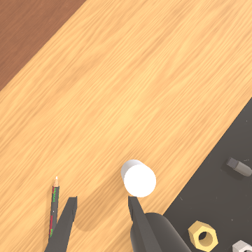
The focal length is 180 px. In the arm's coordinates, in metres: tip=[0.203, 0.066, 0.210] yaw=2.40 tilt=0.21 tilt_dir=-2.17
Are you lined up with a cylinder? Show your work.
Cylinder: at (138, 178)
Going straight down, the gripper lands at: (105, 169)
Gap right in the image ≈ 0.042 m
Gap up in the image ≈ -0.001 m
Image right, in the arm's axes = (cos(yaw), sin(yaw)) = (cos(2.40), sin(2.40)) = (-0.737, 0.675)
Image up, in the arm's axes = (-sin(yaw), cos(yaw)) = (-0.675, -0.737)
Move = gap right * image right + gap up * image up = 0.042 * (-0.737, 0.675) + (-0.001) * (-0.675, -0.737) = (-0.030, 0.029) m
Target = tip + move = (0.203, 0.066) + (-0.030, 0.029) = (0.173, 0.095) m
Distance to move = sqrt((-0.030)^2 + 0.029^2) = 0.042 m
Lined up (within 0.02 m)? 0.042 >= 0.02, so no
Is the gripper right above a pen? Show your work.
Pen: at (54, 207)
Going straight down, the gripper lands at: (105, 169)
Gap right in the image ≈ -0.076 m
Gap up in the image ≈ -0.053 m
Image right, in the arm's axes = (cos(yaw), sin(yaw)) = (cos(2.40), sin(2.40)) = (-0.737, 0.675)
Image up, in the arm's axes = (-sin(yaw), cos(yaw)) = (-0.675, -0.737)
Move = gap right * image right + gap up * image up = -0.076 * (-0.737, 0.675) + (-0.053) * (-0.675, -0.737) = (0.092, -0.012) m
Target = tip + move = (0.203, 0.066) + (0.092, -0.012) = (0.295, 0.054) m
Distance to move = sqrt(0.092^2 + (-0.012)^2) = 0.093 m
Lined up (within 0.02 m)? 0.093 >= 0.02, so no
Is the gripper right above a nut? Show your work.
Nut: at (208, 239)
Going straight down, the gripper lands at: (105, 169)
Gap right in the image ≈ 0.151 m
Gap up in the image ≈ -0.101 m
Image right, in the arm's axes = (cos(yaw), sin(yaw)) = (cos(2.40), sin(2.40)) = (-0.737, 0.675)
Image up, in the arm's axes = (-sin(yaw), cos(yaw)) = (-0.675, -0.737)
Move = gap right * image right + gap up * image up = 0.151 * (-0.737, 0.675) + (-0.101) * (-0.675, -0.737) = (-0.043, 0.176) m
Target = tip + move = (0.203, 0.066) + (-0.043, 0.176) = (0.160, 0.242) m
Distance to move = sqrt((-0.043)^2 + 0.176^2) = 0.181 m
Lined up (within 0.02 m)? 0.181 >= 0.02, so no
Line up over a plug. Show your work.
Plug: at (239, 167)
Going straight down, the gripper lands at: (105, 169)
Gap right in the image ≈ 0.202 m
Gap up in the image ≈ 0.005 m
Image right, in the arm's axes = (cos(yaw), sin(yaw)) = (cos(2.40), sin(2.40)) = (-0.737, 0.675)
Image up, in the arm's axes = (-sin(yaw), cos(yaw)) = (-0.675, -0.737)
Move = gap right * image right + gap up * image up = 0.202 * (-0.737, 0.675) + 0.005 * (-0.675, -0.737) = (-0.152, 0.133) m
Target = tip + move = (0.203, 0.066) + (-0.152, 0.133) = (0.051, 0.199) m
Distance to move = sqrt((-0.152)^2 + 0.133^2) = 0.202 m
Lined up before moving (within 0.02 m)? 0.202 >= 0.02, so no
